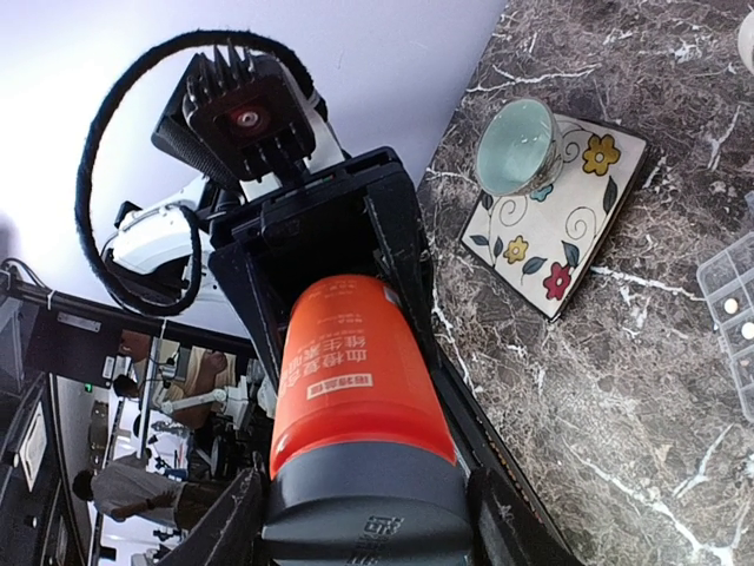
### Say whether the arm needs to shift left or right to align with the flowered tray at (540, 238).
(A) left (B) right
(B) right

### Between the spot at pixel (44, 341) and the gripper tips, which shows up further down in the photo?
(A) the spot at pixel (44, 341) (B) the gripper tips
(B) the gripper tips

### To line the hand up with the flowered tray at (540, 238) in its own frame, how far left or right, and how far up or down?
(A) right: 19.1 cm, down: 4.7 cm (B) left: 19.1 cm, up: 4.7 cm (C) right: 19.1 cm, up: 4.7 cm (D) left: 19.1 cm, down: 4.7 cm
(A) right: 19.1 cm, down: 4.7 cm

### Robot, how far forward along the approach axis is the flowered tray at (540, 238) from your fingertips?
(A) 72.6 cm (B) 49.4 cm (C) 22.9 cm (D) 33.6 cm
(D) 33.6 cm

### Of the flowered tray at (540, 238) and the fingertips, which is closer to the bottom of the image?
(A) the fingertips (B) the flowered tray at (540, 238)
(A) the fingertips

